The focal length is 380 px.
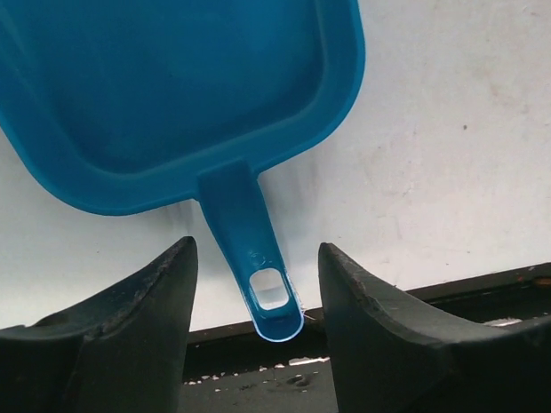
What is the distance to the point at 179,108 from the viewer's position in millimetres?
139

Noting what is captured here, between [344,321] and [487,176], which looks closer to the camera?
[344,321]

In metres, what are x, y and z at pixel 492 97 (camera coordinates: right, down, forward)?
(0.088, -0.044, 0.157)

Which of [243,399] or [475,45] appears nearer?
[475,45]

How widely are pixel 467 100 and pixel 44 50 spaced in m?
0.159

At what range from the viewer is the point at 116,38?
128 millimetres

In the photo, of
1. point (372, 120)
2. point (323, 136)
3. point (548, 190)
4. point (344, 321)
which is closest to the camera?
point (344, 321)

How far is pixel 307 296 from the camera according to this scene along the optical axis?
177 mm

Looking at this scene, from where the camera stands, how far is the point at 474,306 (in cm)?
19.5

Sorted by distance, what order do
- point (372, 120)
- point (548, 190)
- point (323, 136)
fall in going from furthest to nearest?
1. point (548, 190)
2. point (372, 120)
3. point (323, 136)

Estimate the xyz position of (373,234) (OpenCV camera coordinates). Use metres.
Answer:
(0.043, 0.012, 0.171)

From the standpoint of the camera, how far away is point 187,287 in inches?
5.49

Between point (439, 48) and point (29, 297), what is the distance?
7.66 inches

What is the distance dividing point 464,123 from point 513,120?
0.022 meters

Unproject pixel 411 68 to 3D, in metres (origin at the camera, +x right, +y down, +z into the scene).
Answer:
(0.052, -0.053, 0.148)

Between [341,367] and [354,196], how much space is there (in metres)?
0.075

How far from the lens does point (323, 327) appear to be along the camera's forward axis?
187mm

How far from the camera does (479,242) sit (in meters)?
0.181

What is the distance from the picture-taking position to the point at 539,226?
0.598 ft

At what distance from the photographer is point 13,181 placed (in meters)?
0.140

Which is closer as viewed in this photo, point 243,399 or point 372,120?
point 372,120

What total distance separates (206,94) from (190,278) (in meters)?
0.069

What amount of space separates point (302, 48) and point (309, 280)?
3.84 inches
